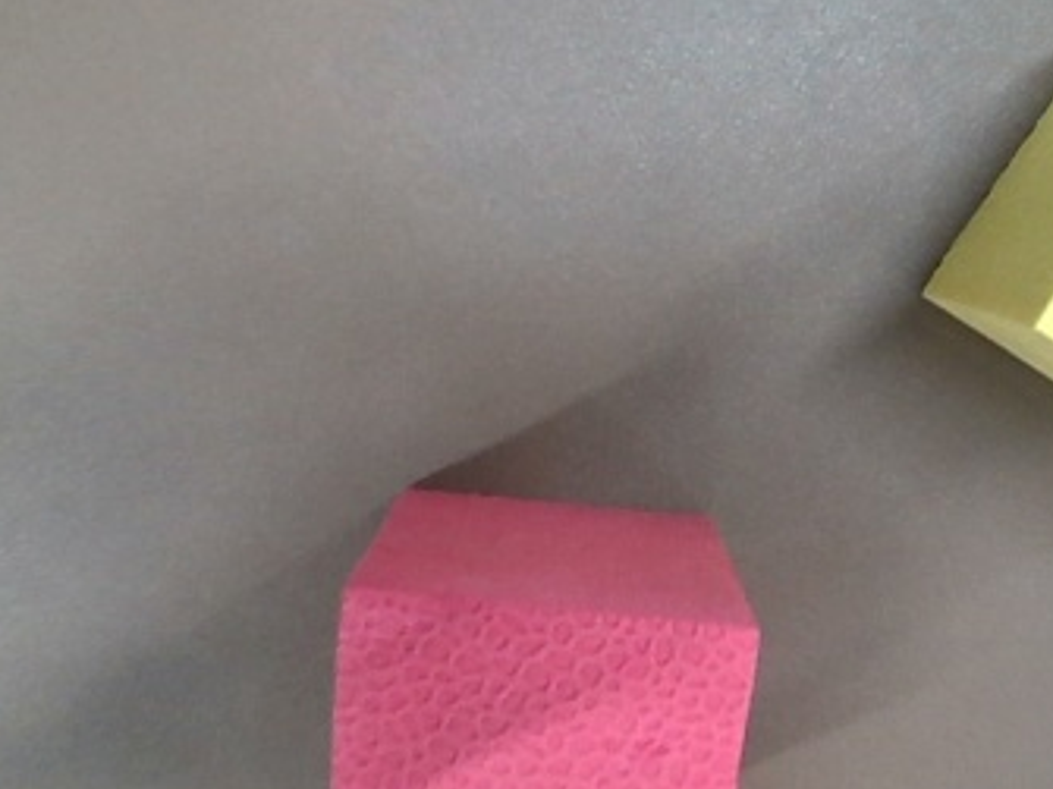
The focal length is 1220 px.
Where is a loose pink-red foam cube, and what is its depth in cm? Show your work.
Pixel: (535, 740)
Opposite edges: (335, 718), (742, 757)
Size in the image = √((742 − 335)² + (757 − 718)²) = 409 px
Actual size ≈ 5.9 cm
Distance from the camera = focal length × actual size / size in the image = 1220 × 5.9 / 409 = 17.6 cm
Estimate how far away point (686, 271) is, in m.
0.22
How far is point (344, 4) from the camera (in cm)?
21.2
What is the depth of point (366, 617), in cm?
17.2
